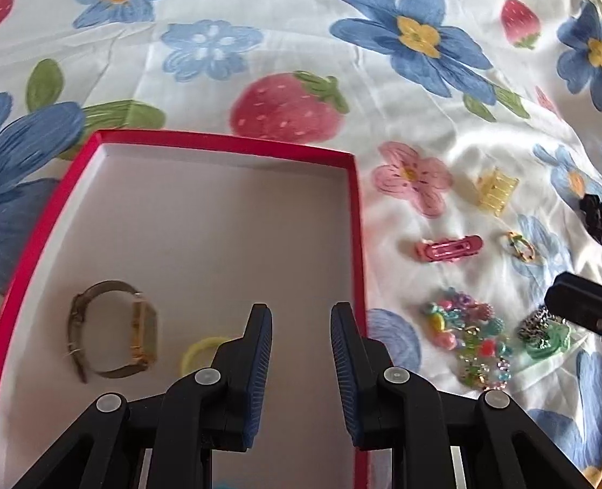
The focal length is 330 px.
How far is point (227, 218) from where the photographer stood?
226 mm

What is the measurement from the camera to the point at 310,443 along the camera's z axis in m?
0.157

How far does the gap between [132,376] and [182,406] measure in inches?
4.80

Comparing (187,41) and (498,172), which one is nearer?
(498,172)

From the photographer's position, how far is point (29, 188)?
0.197m

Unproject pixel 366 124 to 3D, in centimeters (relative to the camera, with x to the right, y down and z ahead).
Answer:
(6.2, -11.4, 29.8)

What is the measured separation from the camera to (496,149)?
0.328 m

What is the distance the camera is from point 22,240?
7.02 inches

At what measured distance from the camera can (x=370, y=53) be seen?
36.9 cm

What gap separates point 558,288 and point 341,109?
9.65 inches

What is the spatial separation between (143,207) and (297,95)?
18.4 centimetres

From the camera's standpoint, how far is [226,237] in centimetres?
21.9

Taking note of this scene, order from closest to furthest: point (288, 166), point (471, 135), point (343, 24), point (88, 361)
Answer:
point (88, 361), point (288, 166), point (471, 135), point (343, 24)

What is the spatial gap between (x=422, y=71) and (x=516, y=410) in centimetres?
44.0

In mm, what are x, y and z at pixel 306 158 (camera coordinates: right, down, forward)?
(5, -65, 249)

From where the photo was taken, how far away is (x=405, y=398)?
0.226 feet

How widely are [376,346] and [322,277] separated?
121 millimetres

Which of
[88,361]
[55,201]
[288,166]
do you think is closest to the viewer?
[88,361]

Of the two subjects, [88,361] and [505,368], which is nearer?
[88,361]

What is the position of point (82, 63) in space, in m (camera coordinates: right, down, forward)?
(-0.238, -0.192, 0.262)

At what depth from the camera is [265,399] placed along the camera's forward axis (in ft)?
0.550

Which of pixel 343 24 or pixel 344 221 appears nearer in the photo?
pixel 344 221

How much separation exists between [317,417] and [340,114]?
0.846 ft
